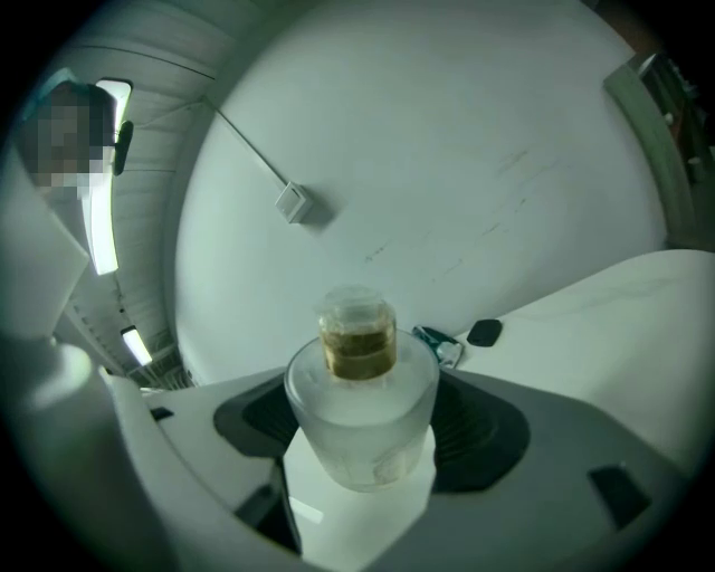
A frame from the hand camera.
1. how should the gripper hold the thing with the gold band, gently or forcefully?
gently
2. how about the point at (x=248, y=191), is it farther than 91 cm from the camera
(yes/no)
No
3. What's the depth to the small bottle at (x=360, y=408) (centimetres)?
~5.7 cm
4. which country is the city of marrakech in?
morocco
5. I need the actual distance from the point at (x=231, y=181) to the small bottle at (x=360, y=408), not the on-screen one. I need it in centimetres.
~86.1 cm
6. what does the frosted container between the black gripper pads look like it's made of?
glass
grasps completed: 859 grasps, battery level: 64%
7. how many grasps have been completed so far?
859 grasps have been completed.
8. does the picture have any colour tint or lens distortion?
yeah, it has a greenish tint and a strong fisheye curve with dark corners.
